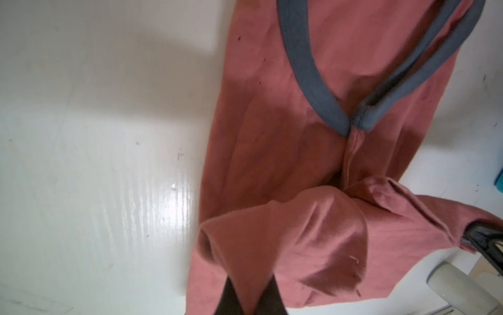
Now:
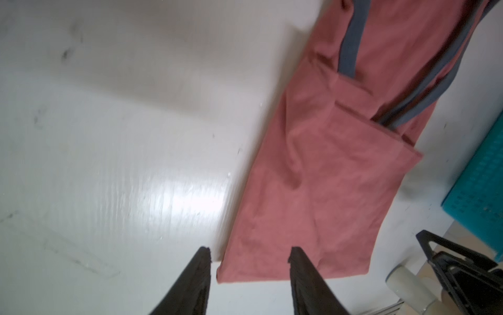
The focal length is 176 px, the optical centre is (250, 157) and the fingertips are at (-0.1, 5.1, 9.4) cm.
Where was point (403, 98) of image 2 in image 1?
[401, 60]
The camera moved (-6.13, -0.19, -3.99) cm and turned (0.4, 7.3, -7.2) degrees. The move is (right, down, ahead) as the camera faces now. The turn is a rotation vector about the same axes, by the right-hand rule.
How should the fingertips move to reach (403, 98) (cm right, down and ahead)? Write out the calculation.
Match in image 1: (401, 60)
Lens distortion: small
Corrected for the turn = (401, 60) rotated by (-0.4, -7.3, 7.2) degrees = (375, 87)
Disparity in x = 375 - 403 = -28 px
Pixels from centre = 375 - 250 = 125 px
Depth = (focal length * move right - pixels from centre * move ahead) / disparity = (176 * (-6.13) - 125 * (-3.99)) / (-28) = (-1078.88 - (-498.75)) / (-28) = -580.13 / (-28) = 20.7 cm
Right of the camera: about 18.0 cm
Down from the camera: about -6.5 cm
Offset = (right, down, depth) - fingertips = (18.0, -6.5, 20.7) - (-0.1, 5.1, 9.4) = (18.1, -11.6, 11.3) cm
If I closed now, would that point be between the fingertips? no
